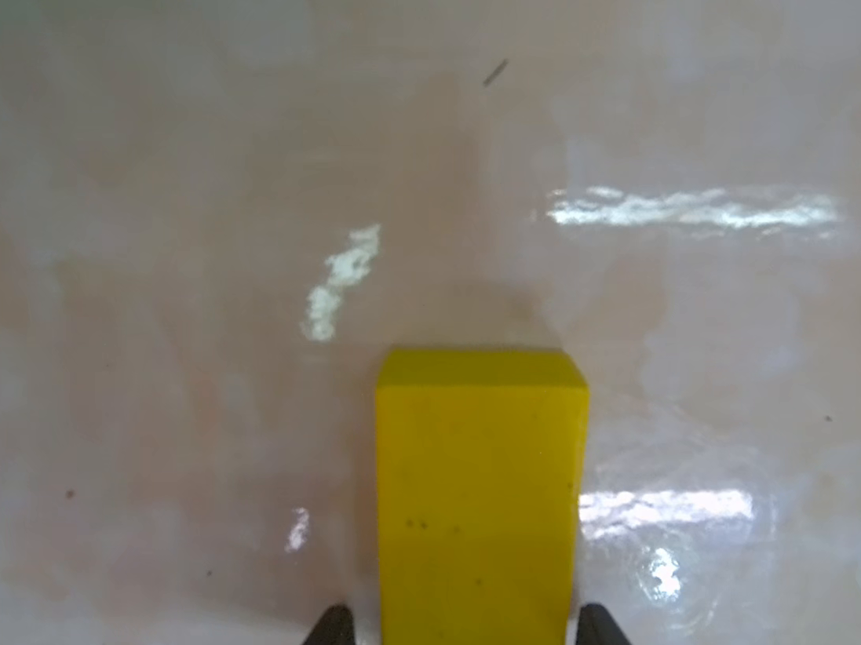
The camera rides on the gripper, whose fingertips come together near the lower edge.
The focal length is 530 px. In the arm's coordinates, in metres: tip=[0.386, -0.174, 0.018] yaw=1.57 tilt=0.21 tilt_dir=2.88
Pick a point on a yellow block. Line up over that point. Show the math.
Yellow block: at (480, 548)
Spot straight below the gripper: (471, 629)
Error right in the image ≈ 0.001 m
Error up in the image ≈ 0.026 m
Image right, in the arm's axes = (cos(yaw), sin(yaw)) = (cos(1.57), sin(1.57)) = (0.001, 1.000)
Image up, in the arm's axes = (-sin(yaw), cos(yaw)) = (-1.000, 0.001)
Move = error right × image right + error up × image up = 0.001 × (0.001, 1.000) + 0.026 × (-1.000, 0.001) = (-0.026, 0.001) m
New position = tip + move = (0.386, -0.174) + (-0.026, 0.001) = (0.360, -0.173) m
Length of the move = √((-0.026)² + 0.001²) = 0.026 m
Already lined up (within 0.02 m)? 0.026 ≥ 0.02, so no
